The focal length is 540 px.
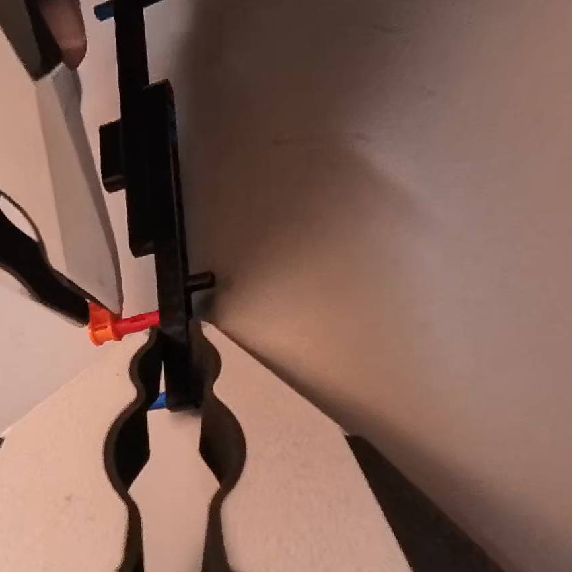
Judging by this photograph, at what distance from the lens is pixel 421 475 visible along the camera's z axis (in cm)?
11.7

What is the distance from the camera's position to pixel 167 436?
0.15 metres

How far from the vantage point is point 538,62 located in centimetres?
14.3

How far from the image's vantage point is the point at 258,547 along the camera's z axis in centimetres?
7.0

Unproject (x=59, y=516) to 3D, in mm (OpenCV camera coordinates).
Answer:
(-33, 33, 69)

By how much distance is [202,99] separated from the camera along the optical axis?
7.41 inches

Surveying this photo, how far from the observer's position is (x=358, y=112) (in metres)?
0.16

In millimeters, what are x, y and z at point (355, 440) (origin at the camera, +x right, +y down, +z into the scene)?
(11, 28, 95)

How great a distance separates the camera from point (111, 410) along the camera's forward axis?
94 millimetres

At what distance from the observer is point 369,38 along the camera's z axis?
167mm

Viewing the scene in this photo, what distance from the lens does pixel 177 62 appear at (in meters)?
0.20
